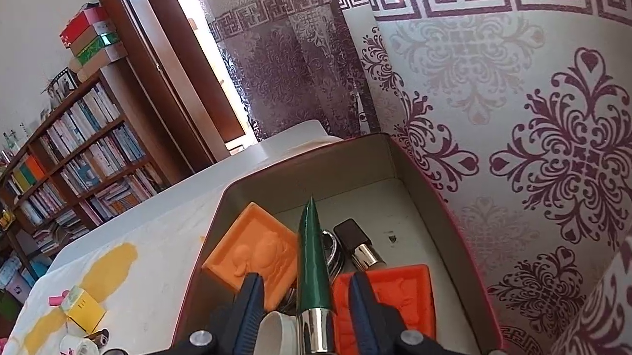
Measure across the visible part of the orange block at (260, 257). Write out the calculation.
True span ~ 5.5 cm
Edges: (235, 292), (284, 225)
Span in pixels = sqrt((284 - 235)**2 + (292 - 225)**2) = 83 px
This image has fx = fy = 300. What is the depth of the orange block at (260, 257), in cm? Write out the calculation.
Depth = focal length * true span / span in pixels = 300 * 5.5 / 83 = 19.9 cm
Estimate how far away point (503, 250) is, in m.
0.213
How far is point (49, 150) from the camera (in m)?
1.322
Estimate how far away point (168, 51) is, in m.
1.366
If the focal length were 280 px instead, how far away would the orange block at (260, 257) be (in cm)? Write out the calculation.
Depth = focal length * true span / span in pixels = 280 * 5.5 / 83 = 18.6 cm
